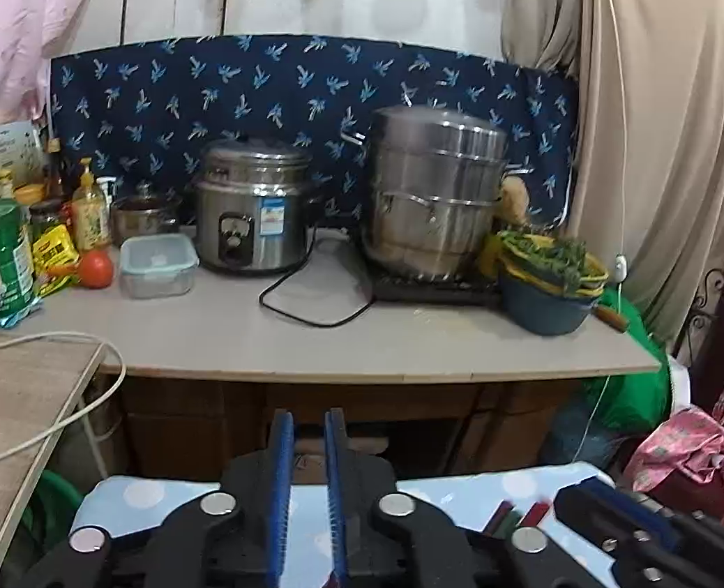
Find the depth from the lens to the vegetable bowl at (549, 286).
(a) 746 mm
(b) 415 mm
a

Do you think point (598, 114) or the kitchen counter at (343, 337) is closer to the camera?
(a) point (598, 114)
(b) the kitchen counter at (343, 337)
b

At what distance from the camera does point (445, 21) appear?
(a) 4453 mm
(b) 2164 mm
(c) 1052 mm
c

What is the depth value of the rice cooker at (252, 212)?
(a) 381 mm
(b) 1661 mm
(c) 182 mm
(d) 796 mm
d

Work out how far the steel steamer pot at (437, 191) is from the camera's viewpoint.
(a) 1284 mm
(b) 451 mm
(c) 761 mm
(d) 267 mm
c

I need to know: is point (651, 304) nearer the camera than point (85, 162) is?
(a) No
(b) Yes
a

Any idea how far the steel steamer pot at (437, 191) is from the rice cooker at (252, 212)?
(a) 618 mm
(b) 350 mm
b

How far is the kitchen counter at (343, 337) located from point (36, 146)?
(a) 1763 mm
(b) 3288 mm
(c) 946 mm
c

